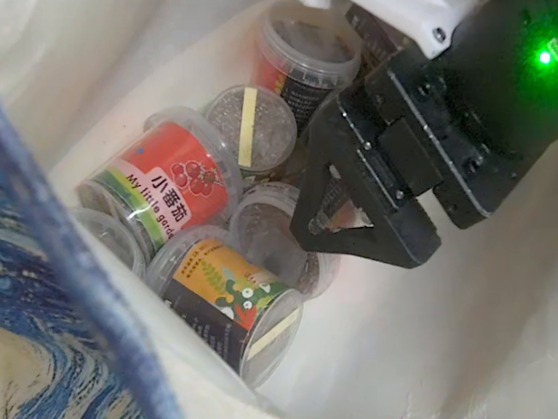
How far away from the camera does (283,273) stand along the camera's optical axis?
1.037ft

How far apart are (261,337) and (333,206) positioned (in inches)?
2.90

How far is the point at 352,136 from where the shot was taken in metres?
0.21

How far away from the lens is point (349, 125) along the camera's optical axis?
215 mm

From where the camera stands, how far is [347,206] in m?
0.26

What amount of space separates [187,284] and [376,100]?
0.451ft

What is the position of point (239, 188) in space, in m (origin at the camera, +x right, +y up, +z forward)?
(-0.022, 0.011, 0.337)

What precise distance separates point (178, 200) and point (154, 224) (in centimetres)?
1.8

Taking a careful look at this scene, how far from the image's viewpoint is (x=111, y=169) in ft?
1.01

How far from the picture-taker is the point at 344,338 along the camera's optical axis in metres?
0.31

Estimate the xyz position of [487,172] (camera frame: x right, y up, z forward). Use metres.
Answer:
(0.078, 0.013, 0.209)

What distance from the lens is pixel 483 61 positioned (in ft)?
0.66

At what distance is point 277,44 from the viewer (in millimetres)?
356

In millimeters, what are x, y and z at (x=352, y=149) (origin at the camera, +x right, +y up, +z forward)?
(28, 21, 215)

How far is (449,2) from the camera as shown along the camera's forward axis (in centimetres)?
21.9
